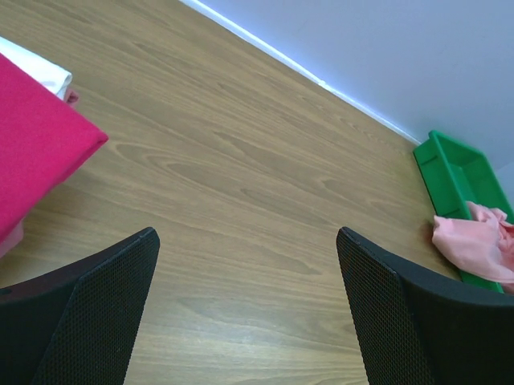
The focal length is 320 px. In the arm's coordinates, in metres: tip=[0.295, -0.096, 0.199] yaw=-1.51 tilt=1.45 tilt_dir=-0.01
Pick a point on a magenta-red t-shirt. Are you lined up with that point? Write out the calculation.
Magenta-red t-shirt: at (31, 153)
Where the gripper would land if lowered vertically: (144, 308)
Offset right in the picture ~ -0.109 m
Offset up in the picture ~ 0.068 m
Picture right, in the arm's axes = (cos(yaw), sin(yaw)) = (cos(-1.51), sin(-1.51)) = (0.061, -0.998)
Picture up, in the arm's axes = (-sin(yaw), cos(yaw)) = (0.998, 0.061)
Move = offset right * picture right + offset up * picture up = -0.109 * (0.061, -0.998) + 0.068 * (0.998, 0.061) = (0.061, 0.113) m
Target = tip + move = (0.295, -0.096) + (0.061, 0.113) = (0.356, 0.017) m
Length of the move = sqrt(0.061**2 + 0.113**2) = 0.128 m
Lined up (within 0.02 m)? 0.128 >= 0.02, so no
